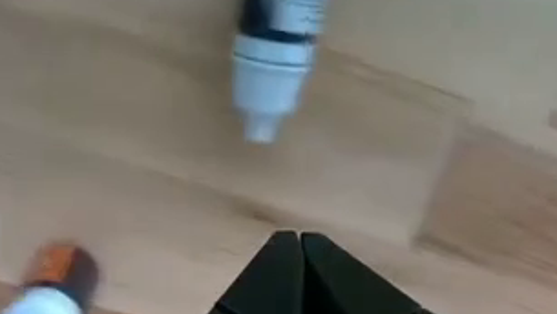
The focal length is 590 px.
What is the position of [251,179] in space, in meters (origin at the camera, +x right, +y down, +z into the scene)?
(-0.008, 0.006, 0.158)

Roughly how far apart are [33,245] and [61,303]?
0.031 m

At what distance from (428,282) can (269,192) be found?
0.180ft

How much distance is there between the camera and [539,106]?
16.2 centimetres

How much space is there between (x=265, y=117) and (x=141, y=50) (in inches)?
1.40

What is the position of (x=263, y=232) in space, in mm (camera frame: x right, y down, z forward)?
(-4, 21, 163)

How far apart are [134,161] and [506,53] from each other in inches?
3.97

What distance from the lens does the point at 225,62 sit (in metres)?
0.148

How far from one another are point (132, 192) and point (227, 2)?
0.055 metres

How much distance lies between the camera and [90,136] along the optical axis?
0.491ft

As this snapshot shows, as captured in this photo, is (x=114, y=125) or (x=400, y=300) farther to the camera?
(x=114, y=125)

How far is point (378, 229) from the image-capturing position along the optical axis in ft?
0.548

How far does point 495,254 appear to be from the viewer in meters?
0.174

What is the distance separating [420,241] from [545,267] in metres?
0.040

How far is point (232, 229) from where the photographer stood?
0.162m

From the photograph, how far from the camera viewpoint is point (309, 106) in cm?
15.4

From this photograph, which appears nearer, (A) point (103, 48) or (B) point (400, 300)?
(B) point (400, 300)

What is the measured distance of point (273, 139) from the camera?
0.155 meters

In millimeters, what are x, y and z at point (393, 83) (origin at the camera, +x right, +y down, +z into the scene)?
(29, -19, 155)

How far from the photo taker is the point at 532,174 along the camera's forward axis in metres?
0.167

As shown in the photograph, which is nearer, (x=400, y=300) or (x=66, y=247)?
(x=400, y=300)
